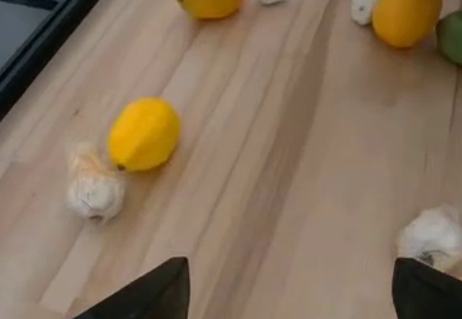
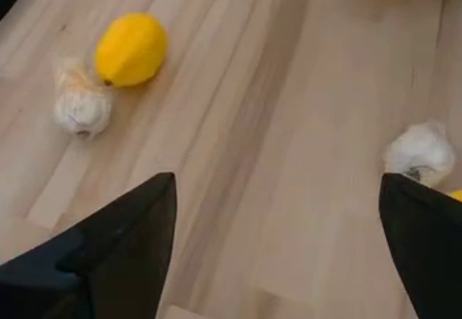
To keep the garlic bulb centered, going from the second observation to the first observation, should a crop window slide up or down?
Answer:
down
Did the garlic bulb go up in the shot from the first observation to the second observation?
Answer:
yes
